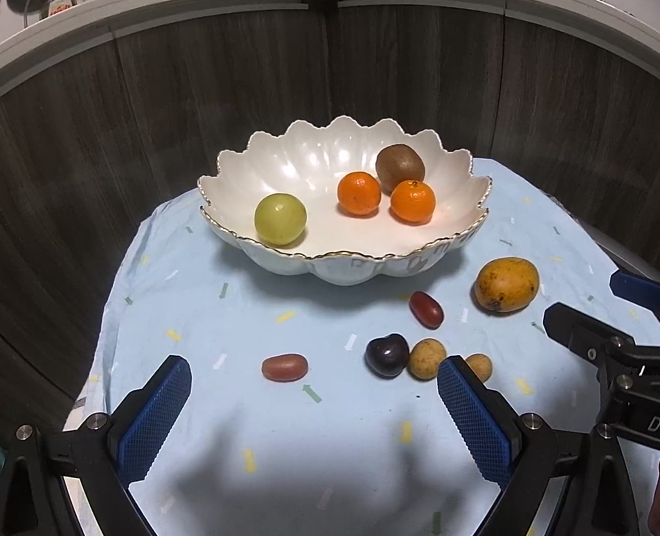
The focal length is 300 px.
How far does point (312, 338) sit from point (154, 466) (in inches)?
5.82

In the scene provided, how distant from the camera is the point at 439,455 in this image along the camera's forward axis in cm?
14.9

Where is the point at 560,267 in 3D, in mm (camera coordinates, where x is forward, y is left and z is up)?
(256, -250, 1)

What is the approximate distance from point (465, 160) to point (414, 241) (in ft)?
0.377

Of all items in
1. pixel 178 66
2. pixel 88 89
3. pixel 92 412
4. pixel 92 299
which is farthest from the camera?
pixel 92 299

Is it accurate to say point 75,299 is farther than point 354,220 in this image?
Yes

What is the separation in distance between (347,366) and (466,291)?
4.92 inches

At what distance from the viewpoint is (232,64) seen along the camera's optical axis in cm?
42.1

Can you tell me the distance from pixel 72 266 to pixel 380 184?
48.8 cm

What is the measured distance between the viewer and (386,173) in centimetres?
32.6

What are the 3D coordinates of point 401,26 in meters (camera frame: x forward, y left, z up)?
(0.417, -0.140, 0.449)

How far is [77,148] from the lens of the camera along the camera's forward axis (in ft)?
0.960

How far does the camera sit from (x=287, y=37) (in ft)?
1.533

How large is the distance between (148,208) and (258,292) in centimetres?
33.1

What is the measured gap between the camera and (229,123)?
1.580 ft

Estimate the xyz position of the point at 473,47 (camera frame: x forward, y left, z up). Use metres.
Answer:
(0.364, -0.247, 0.369)

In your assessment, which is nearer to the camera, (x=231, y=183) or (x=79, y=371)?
(x=231, y=183)

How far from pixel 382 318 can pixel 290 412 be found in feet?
0.328

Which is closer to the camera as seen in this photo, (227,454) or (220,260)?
(227,454)

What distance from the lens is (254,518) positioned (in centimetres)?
12.3

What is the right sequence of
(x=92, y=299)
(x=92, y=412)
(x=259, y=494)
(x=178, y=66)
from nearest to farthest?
(x=259, y=494), (x=92, y=412), (x=178, y=66), (x=92, y=299)

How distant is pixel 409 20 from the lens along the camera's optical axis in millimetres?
399

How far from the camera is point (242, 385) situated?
0.618ft
